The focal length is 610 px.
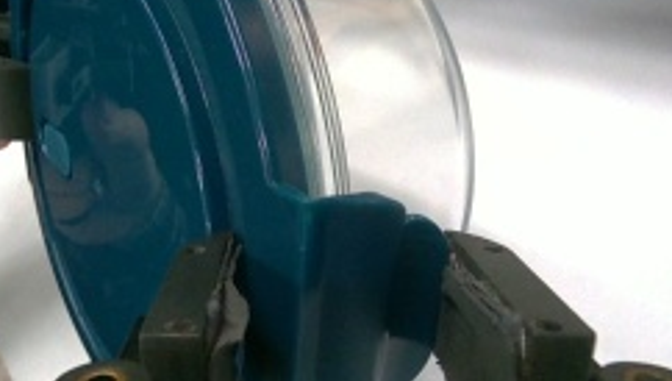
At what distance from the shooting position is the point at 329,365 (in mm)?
88

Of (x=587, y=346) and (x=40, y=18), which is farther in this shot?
(x=40, y=18)

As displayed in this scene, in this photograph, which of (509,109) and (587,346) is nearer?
(587,346)

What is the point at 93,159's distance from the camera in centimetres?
16.3

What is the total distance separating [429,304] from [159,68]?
6.3 cm

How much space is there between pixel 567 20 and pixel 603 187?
0.073 meters

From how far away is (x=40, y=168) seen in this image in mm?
194

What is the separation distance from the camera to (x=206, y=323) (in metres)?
0.070

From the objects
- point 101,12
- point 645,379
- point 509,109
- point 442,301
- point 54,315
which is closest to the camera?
point 645,379

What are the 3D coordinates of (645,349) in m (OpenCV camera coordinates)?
(0.080, 0.042, 0.160)

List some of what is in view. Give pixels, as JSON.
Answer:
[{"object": "clear bowl", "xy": [395, 82]}]

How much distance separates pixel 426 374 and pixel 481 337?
0.111m

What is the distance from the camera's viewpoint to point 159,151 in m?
0.121

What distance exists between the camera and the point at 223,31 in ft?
0.299

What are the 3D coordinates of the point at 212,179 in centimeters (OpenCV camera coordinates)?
(-2.1, -0.2, 9.9)

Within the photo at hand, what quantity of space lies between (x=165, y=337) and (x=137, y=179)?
0.082 meters

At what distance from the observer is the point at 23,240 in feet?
1.153

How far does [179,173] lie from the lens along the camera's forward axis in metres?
0.114
